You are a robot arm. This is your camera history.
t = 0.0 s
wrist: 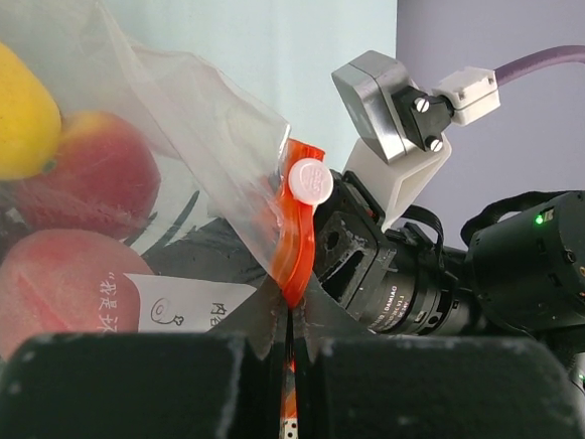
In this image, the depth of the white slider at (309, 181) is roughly four inches.
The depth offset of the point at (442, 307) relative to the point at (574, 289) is two inches.
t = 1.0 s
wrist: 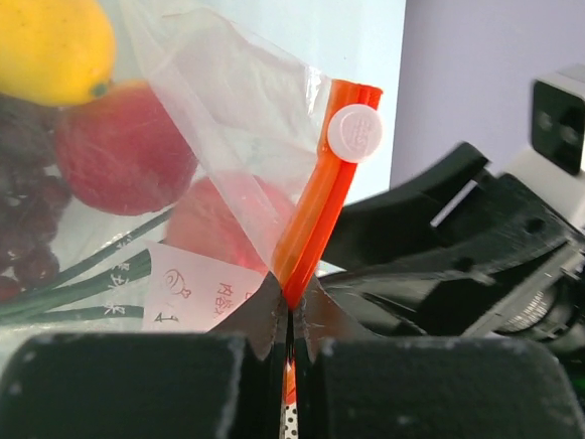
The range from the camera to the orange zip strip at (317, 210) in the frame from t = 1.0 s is four inches.
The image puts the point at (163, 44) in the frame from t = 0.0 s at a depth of thirteen inches.
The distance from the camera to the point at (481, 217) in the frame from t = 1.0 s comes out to eight inches.
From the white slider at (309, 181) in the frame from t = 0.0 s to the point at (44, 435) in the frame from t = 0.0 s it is four inches.
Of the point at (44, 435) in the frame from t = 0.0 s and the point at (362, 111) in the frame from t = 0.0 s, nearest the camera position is the point at (44, 435) in the frame from t = 0.0 s.
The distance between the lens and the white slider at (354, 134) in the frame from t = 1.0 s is four inches.
